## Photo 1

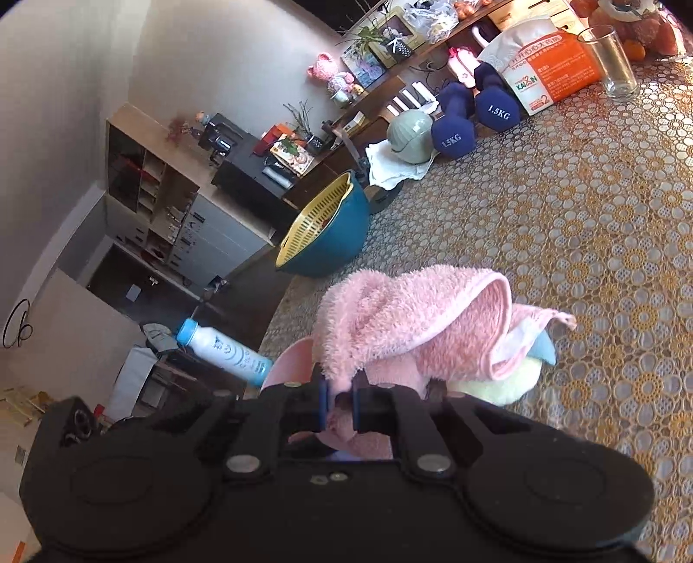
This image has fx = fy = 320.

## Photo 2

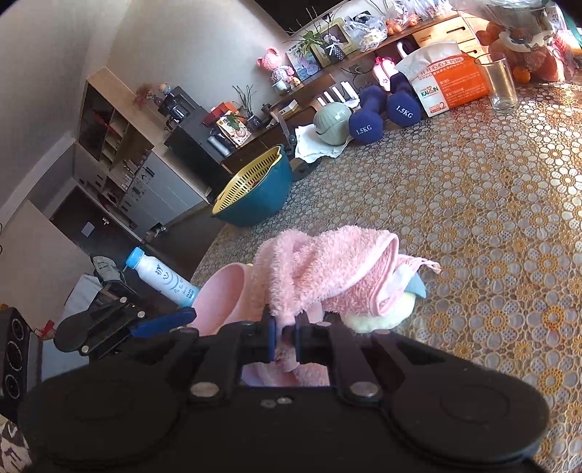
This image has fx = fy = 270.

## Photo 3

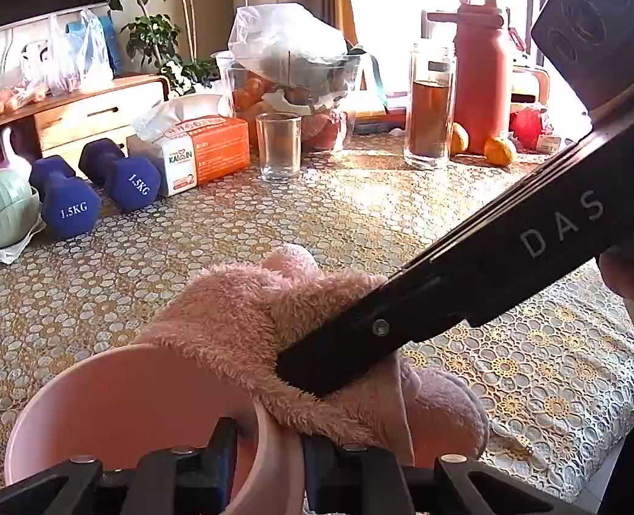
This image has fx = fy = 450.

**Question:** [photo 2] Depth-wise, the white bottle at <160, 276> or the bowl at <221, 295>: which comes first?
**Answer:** the bowl

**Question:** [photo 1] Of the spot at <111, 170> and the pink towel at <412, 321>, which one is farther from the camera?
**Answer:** the spot at <111, 170>

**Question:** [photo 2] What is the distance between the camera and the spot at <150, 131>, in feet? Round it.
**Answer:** 8 ft

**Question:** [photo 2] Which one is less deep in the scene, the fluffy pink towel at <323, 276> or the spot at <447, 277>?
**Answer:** the fluffy pink towel at <323, 276>

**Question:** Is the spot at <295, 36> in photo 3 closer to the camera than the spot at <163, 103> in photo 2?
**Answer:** yes

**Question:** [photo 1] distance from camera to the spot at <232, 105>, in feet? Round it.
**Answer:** 7 ft

